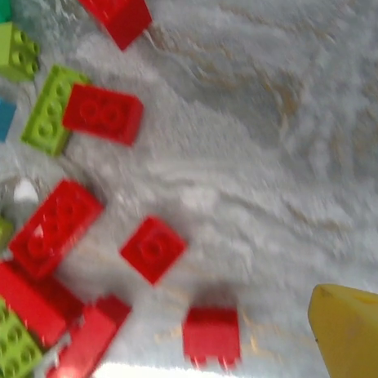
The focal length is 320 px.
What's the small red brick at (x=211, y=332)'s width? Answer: It's about 3.1 centimetres across.
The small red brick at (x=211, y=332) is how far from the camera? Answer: About 17.5 centimetres.
